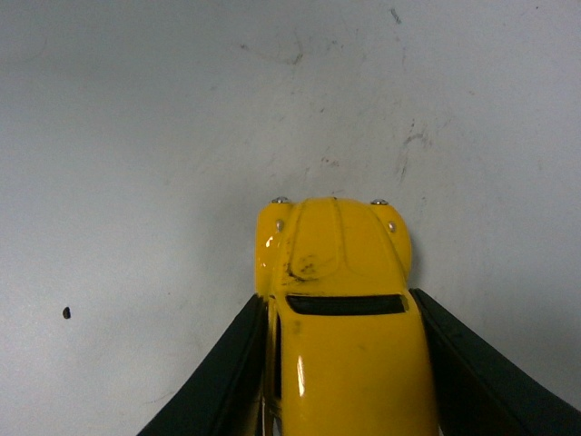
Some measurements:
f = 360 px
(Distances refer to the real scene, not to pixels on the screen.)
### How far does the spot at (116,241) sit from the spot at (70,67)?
73 millimeters

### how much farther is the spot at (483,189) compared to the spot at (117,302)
24 millimeters

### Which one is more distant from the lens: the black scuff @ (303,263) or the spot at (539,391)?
the black scuff @ (303,263)

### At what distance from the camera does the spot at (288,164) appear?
132 millimeters

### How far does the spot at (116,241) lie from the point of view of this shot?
118 millimeters

